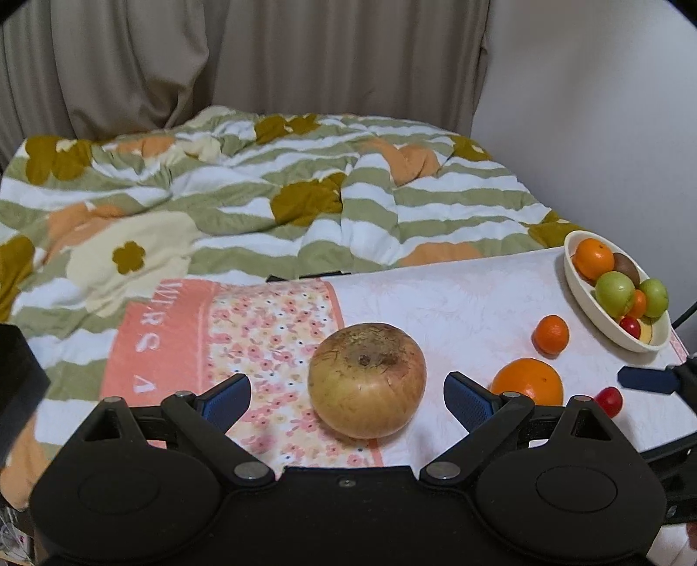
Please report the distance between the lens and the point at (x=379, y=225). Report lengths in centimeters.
60.3 centimetres
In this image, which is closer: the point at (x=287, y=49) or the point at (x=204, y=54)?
the point at (x=204, y=54)
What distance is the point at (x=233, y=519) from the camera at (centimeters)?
4.6 centimetres
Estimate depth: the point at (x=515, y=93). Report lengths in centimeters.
93.2 centimetres
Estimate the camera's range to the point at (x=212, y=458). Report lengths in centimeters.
6.5 centimetres
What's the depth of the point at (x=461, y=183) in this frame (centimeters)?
83.6 centimetres
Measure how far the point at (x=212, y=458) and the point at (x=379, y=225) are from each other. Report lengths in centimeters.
57.6 centimetres
